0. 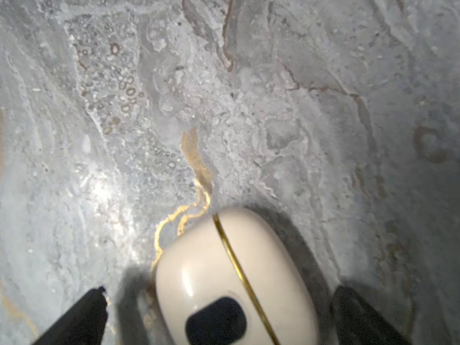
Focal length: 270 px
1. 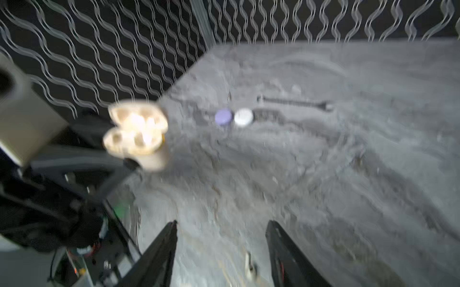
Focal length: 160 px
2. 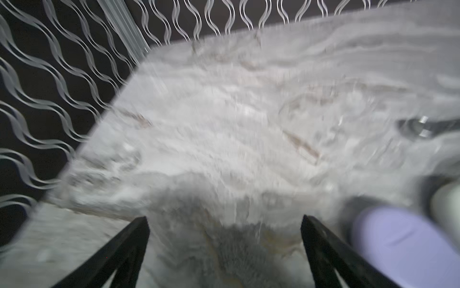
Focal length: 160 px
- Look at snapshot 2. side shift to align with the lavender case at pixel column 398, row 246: 103 mm to the right
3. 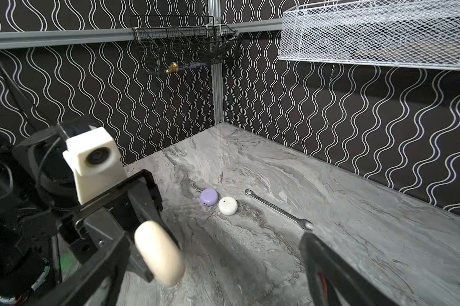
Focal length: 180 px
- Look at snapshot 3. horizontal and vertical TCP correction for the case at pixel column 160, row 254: 41 mm to the left; 45 mm down
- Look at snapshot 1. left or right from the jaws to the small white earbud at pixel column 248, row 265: right
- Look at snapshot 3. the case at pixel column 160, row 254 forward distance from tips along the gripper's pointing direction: 24 mm
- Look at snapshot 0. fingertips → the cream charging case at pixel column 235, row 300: 15 mm
